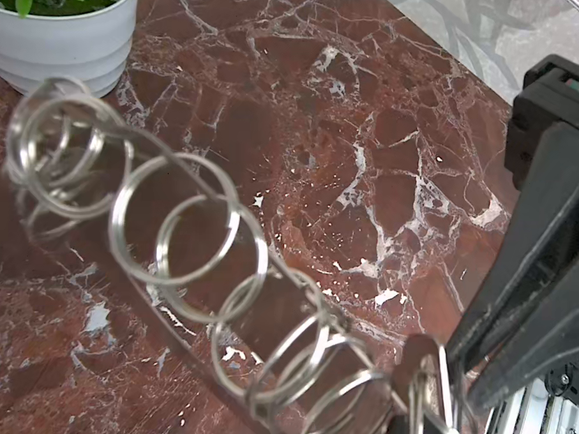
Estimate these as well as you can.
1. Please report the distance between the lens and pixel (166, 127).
47.6 cm
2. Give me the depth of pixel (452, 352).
11.4 cm
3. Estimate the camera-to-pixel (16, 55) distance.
39.2 cm
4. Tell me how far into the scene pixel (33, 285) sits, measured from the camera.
39.3 cm
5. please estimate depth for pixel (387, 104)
56.0 cm
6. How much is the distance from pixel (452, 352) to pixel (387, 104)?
48.7 cm
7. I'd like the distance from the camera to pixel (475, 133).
57.8 cm
